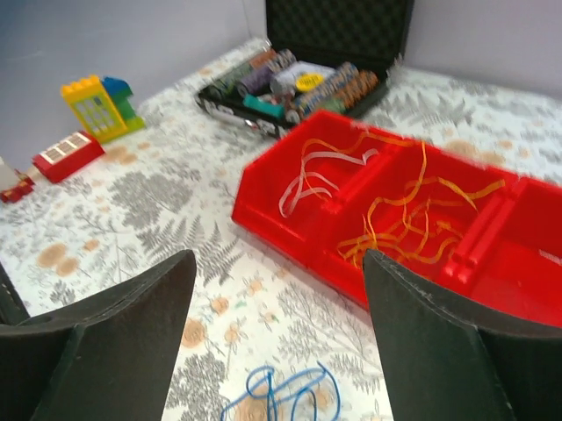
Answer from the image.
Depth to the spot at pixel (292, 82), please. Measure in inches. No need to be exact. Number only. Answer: 24
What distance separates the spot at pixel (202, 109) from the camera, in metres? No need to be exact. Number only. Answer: 0.64
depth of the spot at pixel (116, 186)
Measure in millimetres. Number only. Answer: 543
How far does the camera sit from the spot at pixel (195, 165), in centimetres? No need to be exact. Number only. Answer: 55
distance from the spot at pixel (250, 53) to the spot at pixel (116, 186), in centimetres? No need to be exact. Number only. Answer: 47
